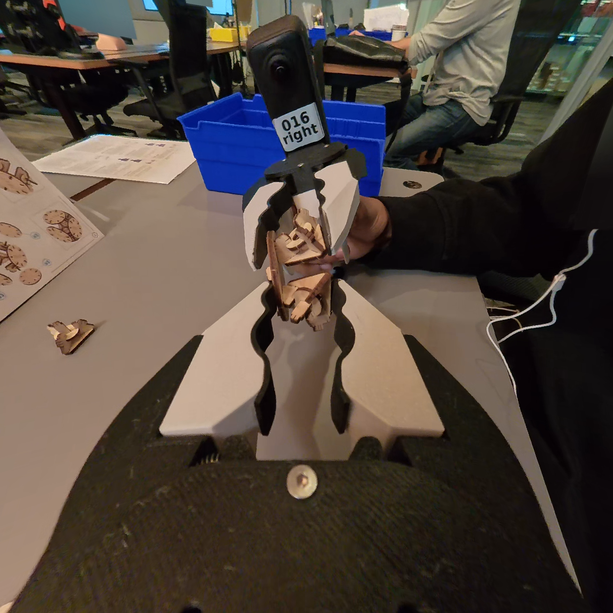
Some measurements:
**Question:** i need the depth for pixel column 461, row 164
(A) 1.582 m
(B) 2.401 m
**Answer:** B

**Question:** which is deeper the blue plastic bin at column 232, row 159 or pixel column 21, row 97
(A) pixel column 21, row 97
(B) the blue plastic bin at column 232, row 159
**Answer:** A

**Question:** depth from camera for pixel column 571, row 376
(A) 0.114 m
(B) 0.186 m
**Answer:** B

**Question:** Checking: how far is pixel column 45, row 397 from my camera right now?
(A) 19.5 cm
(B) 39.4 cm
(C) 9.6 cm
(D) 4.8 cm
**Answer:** A

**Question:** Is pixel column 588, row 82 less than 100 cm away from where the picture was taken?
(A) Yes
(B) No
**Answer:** B

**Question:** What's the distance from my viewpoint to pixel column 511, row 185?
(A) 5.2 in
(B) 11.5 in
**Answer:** B

